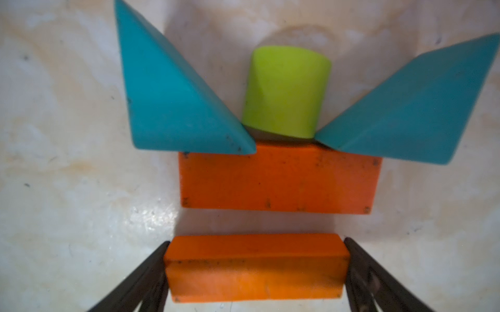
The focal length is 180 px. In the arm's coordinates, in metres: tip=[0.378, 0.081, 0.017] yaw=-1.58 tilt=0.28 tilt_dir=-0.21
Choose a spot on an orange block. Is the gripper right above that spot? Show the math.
Orange block: pixel (254, 269)
Spot straight below the gripper: (250, 254)
Error right in the picture: about 0.001 m
Error up in the picture: about 0.002 m
Picture right, in the arm's axes = (cos(yaw), sin(yaw)) = (cos(-1.58), sin(-1.58)) = (-0.009, -1.000)
Picture up, in the arm's axes = (-sin(yaw), cos(yaw)) = (1.000, -0.009)
Move = error right * picture right + error up * picture up = 0.001 * (-0.009, -1.000) + 0.002 * (1.000, -0.009) = (0.002, -0.001) m
New position = tip + move = (0.378, 0.081) + (0.002, -0.001) = (0.380, 0.080) m
Length of the move = sqrt(0.002^2 + (-0.001)^2) = 0.002 m
Lined up (within 0.02 m)? 0.002 < 0.02, so yes
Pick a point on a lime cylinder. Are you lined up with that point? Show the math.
Lime cylinder: pixel (284, 91)
Spot straight below the gripper: (250, 254)
Error right in the picture: about 0.011 m
Error up in the picture: about 0.078 m
Picture right, in the arm's axes = (cos(yaw), sin(yaw)) = (cos(-1.58), sin(-1.58)) = (-0.009, -1.000)
Picture up, in the arm's axes = (-sin(yaw), cos(yaw)) = (1.000, -0.009)
Move = error right * picture right + error up * picture up = 0.011 * (-0.009, -1.000) + 0.078 * (1.000, -0.009) = (0.078, -0.012) m
New position = tip + move = (0.378, 0.081) + (0.078, -0.012) = (0.456, 0.069) m
Length of the move = sqrt(0.078^2 + (-0.012)^2) = 0.079 m
Lined up (within 0.02 m)? 0.079 >= 0.02, so no
